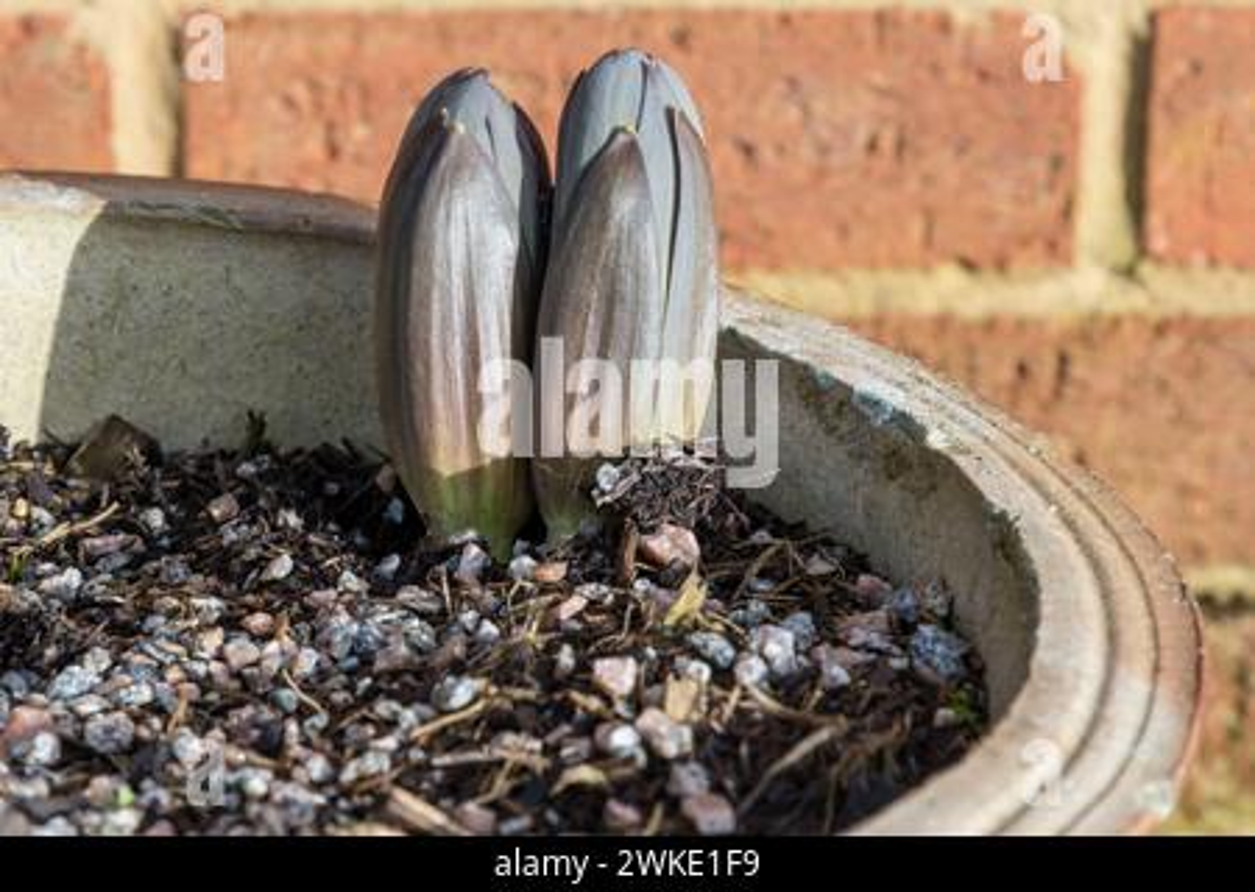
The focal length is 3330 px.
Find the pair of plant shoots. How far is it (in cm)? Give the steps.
Location: (539, 285)
Edge pixels: (455, 536), (617, 51)
Span in the image = sqrt((617 - 455)**2 + (536 - 51)**2) = 511 px
Physical span ~ 9.1 cm
Distance = focal length * physical span / span in the image = 3330 * 9.1 / 511 = 59.3 cm
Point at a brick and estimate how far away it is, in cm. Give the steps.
Location: (762, 101)
Edge pixels: (193, 85), (1072, 151)
Span in the image = sqrt((1072 - 193)**2 + (151 - 85)**2) = 881 px
Physical span ~ 21.4 cm
Distance = focal length * physical span / span in the image = 3330 * 21.4 / 881 = 80.9 cm
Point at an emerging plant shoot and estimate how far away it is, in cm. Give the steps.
Location: (628, 280)
Edge pixels: (573, 531), (645, 57)
Span in the image = sqrt((645 - 573)**2 + (531 - 57)**2) = 479 px
Physical span ~ 8.5 cm
Distance = focal length * physical span / span in the image = 3330 * 8.5 / 479 = 59.1 cm
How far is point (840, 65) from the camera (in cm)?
80.5
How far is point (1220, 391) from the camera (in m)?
0.830
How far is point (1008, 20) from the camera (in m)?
0.800
